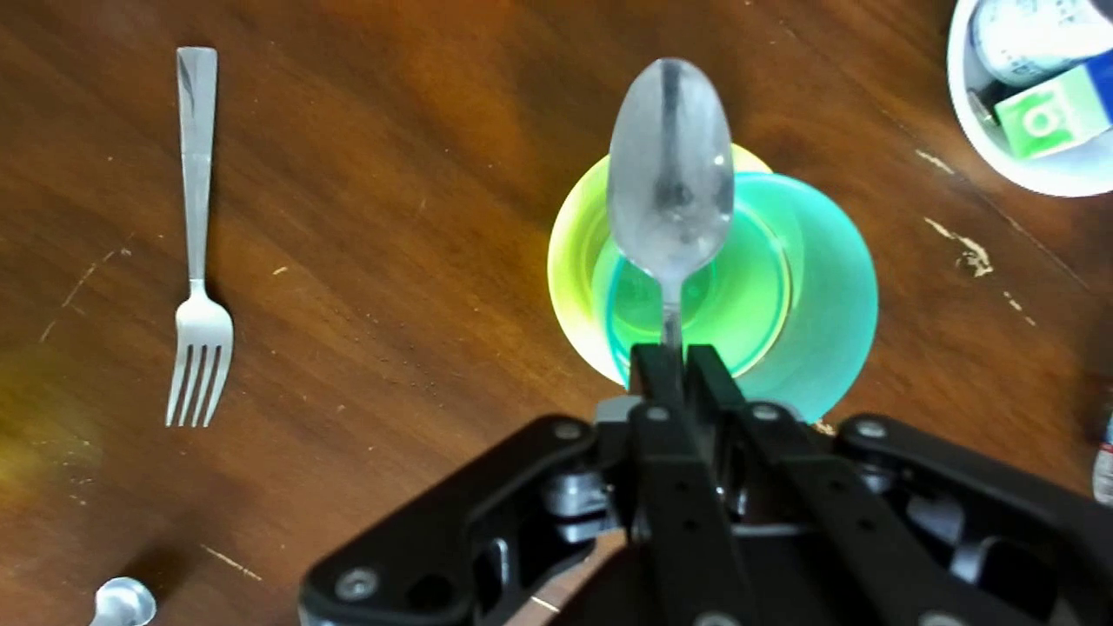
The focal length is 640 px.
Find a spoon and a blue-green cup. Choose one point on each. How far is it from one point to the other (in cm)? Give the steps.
Spoon: pixel (672, 164), depth ≈ 17.1 cm
Blue-green cup: pixel (831, 296), depth ≈ 21.9 cm
Difference across the image ≈ 7.2 cm
Depth difference = 21.9 − 17.1 = 4.8 cm
Straight-line distance = √(difference across the image² + depth difference²) = √(7.2² + 4.8²) = 8.7 cm
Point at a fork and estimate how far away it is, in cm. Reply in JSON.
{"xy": [199, 236], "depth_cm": 31.7}
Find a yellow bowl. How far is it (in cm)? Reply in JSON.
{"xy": [569, 260], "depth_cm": 29.7}
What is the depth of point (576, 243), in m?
0.30
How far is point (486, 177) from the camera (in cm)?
32.8
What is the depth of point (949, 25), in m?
0.33
